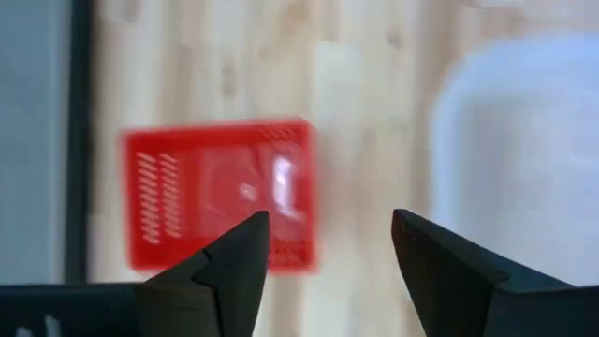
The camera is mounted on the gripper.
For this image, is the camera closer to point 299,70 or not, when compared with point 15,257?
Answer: yep
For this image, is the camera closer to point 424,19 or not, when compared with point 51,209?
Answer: yep
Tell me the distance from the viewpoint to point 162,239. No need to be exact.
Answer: 27 cm
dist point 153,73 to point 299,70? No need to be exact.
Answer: 15 cm
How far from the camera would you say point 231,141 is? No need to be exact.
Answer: 27 cm
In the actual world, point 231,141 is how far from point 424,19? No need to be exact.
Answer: 20 cm
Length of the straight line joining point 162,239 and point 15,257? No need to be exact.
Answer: 20 cm
